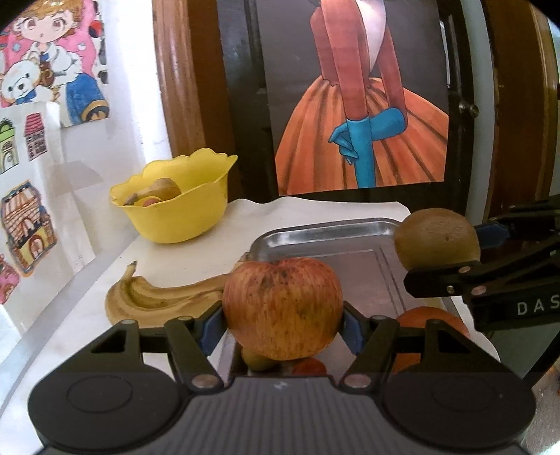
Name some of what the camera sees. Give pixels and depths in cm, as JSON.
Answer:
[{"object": "steel tray", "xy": [326, 235], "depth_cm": 34.8}, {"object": "yellow bowl", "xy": [182, 217], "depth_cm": 34.9}, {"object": "red-yellow apple", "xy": [282, 308], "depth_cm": 11.4}, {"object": "kiwi", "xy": [438, 243], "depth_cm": 13.6}]

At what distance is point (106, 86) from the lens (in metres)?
0.33

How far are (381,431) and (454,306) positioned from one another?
0.674ft

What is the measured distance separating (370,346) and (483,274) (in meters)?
0.07

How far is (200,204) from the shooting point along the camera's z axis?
35.2 centimetres

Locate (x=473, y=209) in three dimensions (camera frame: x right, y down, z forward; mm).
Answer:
(751, -131, 811)

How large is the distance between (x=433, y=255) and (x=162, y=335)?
15.0 centimetres

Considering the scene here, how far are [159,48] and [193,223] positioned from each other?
14.57 inches

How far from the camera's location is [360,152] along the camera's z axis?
28.32 inches

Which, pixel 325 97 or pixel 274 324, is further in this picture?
pixel 325 97

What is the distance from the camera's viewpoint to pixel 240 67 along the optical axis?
57.4 centimetres

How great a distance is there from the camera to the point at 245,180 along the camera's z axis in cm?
73.9

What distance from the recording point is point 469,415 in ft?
0.12

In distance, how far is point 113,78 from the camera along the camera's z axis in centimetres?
34.0

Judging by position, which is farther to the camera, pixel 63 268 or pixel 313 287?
pixel 63 268

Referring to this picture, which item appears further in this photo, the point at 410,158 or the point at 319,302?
the point at 410,158

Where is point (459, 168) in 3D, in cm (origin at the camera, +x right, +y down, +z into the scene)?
(65.8, -27.3, 76.9)

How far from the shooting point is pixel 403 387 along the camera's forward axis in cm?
5.1
